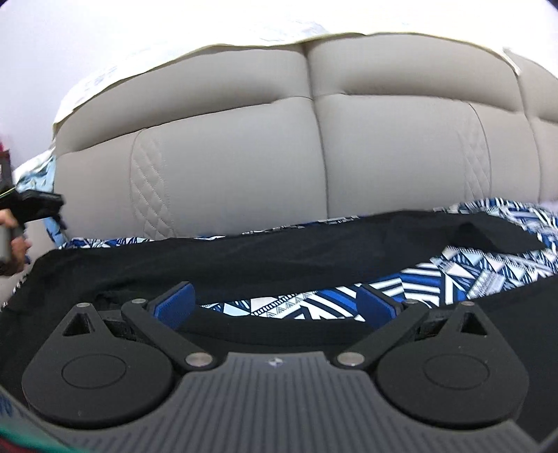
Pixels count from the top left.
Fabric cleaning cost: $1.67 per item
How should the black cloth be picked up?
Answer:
Pinch a raised fold or an edge of it gently and lift slowly.
What distance is the patterned cloth at (436, 275) from the camera at? Tell me briefly.
Answer:
Roughly 25.0 centimetres.
The patterned cloth at (436, 275) is how far from the spot at (84, 187)? Tell me briefly.
Answer:
Straight line: 67.6 centimetres.
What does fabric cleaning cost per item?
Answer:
Fabric cleaning costs $1.67 per item.
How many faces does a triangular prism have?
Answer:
A triangular prism has five faces.
which is nearer, the spot at (477, 132) or the spot at (84, 187)
Tell me briefly.
Answer:
The spot at (477, 132) is nearer the lens.
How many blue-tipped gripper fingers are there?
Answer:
There are two blue-tipped gripper fingers.
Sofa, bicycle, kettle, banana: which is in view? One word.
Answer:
Sofa
Tell me the distance from the viewpoint to the spot at (171, 129). Tell me briefly.
Answer:
46.3 centimetres or so.
